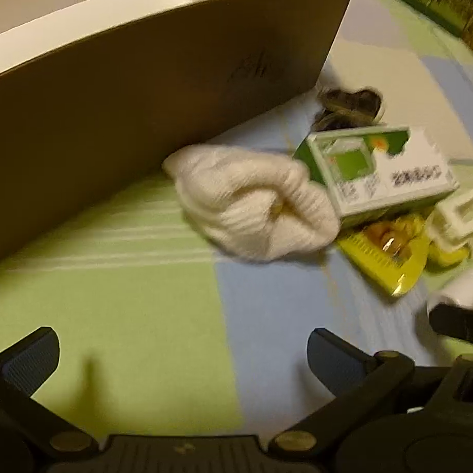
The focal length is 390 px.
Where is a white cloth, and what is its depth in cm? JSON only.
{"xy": [260, 205], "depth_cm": 19.6}
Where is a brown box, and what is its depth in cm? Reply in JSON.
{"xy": [122, 37], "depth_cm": 14.7}
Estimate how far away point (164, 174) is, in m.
0.258
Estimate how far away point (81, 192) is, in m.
0.221
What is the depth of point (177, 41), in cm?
16.9
